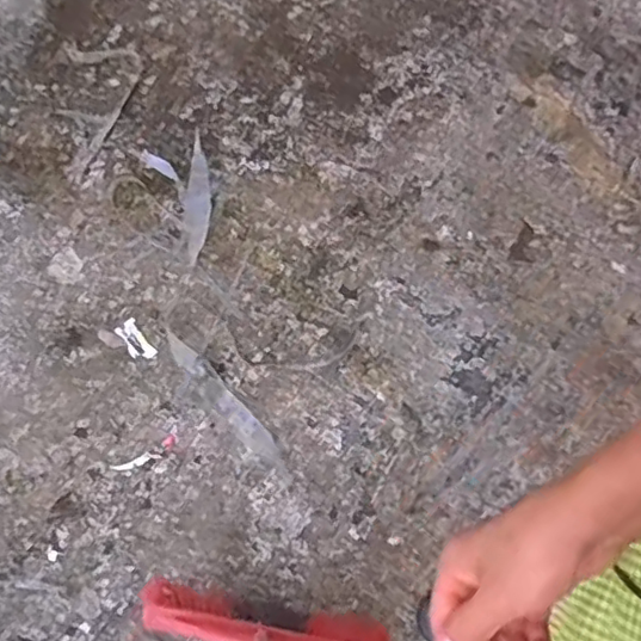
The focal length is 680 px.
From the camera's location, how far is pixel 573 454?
49.74 inches

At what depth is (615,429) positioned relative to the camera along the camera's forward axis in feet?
4.18

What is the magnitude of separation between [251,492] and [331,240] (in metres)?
0.54

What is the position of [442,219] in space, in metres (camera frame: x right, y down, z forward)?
(0.257, -0.215, 1.439)

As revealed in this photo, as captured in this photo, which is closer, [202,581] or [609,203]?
[202,581]

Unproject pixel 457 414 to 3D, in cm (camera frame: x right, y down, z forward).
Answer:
(26.1, 18.0, 129.9)

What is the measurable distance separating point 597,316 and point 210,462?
809mm

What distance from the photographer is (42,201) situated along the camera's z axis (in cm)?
146.2

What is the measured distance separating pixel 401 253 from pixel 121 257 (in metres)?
0.59

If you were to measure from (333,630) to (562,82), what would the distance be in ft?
4.15

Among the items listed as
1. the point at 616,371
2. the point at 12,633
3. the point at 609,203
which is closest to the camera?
the point at 12,633

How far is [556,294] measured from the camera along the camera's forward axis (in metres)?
1.38

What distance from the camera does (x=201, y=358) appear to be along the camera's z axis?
1334 millimetres

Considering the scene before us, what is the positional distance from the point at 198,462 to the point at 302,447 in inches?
7.83

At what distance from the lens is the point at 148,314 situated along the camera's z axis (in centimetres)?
137.1

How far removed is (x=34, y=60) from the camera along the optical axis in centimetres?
161.2

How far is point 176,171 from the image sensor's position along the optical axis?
1485mm

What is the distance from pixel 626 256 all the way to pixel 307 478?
789 millimetres

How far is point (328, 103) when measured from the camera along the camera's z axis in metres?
1.55

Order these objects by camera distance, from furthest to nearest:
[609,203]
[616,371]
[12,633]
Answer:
[609,203] > [616,371] > [12,633]

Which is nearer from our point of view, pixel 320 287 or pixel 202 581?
pixel 202 581

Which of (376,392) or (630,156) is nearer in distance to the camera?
(376,392)

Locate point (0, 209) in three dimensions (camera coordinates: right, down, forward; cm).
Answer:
(-70.5, -24.4, 146.4)
